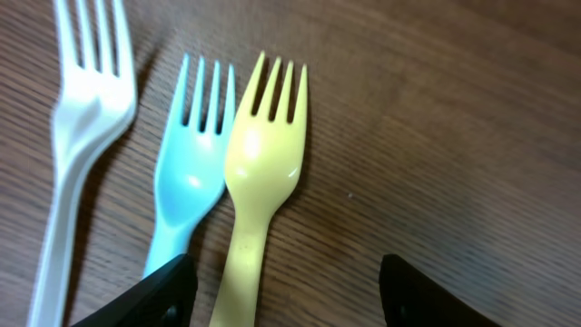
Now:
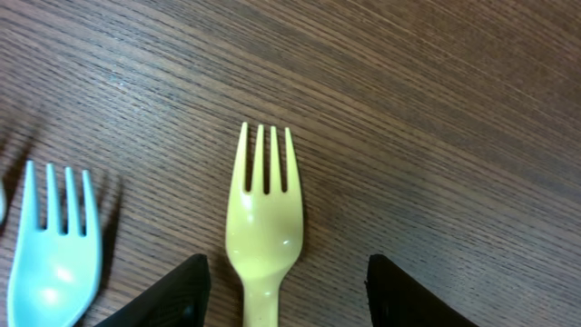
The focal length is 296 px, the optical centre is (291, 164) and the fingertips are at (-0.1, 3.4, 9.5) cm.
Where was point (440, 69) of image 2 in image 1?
out of view
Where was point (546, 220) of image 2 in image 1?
out of view
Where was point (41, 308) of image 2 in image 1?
[190, 189]
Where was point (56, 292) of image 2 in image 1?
[199, 181]
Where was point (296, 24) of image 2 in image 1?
out of view
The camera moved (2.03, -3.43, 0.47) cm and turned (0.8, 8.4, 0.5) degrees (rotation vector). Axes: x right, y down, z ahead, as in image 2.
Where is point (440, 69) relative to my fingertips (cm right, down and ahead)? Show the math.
Same point in image 1: out of view, so can't triangulate
Depth ≈ 12.1 cm
Right of the camera = (x − centre x) × depth ÷ focal length = (440 − 291) × 12.1 ÷ 296 = 6.1 cm
Down from the camera = (y − centre y) × depth ÷ focal length = (69 − 164) × 12.1 ÷ 296 = -3.9 cm
Offset = (right, down, depth) − fingertips = (6.1, -3.9, 12.1) − (-0.1, 3.4, 9.5) = (6.2, -7.3, 2.6) cm
If I closed now, would that point be between the fingertips? no
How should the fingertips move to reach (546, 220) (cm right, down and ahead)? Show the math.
Same point in image 1: out of view, so can't triangulate
Depth ≈ 13.1 cm
Right of the camera ≈ 11.5 cm
Down from the camera ≈ 2.5 cm
Offset = (right, down, depth) − fingertips = (11.5, 2.5, 13.1) − (-0.1, 3.4, 9.5) = (11.6, -0.9, 3.6) cm
If I closed now, would that point be between the fingertips? no
